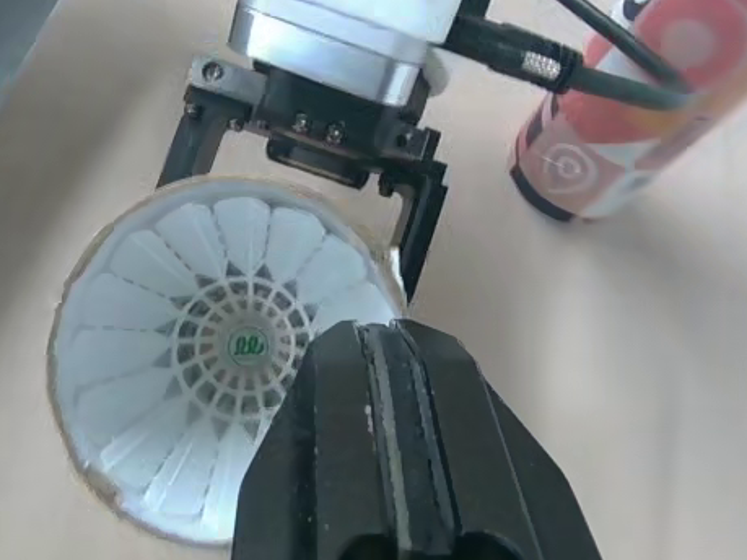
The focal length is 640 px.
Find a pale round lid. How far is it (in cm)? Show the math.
Location: (194, 308)
Opposite edges: (91, 485), (310, 195)
Span in pixels = √((310 - 91)² + (485 - 195)²) = 363 px
Actual span ≈ 7.0 cm
Distance = focal length × actual span / span in pixels = 640 × 7.0 / 363 = 12.3 cm
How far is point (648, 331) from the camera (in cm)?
29.7
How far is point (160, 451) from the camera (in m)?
0.124
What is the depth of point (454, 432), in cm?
6.4
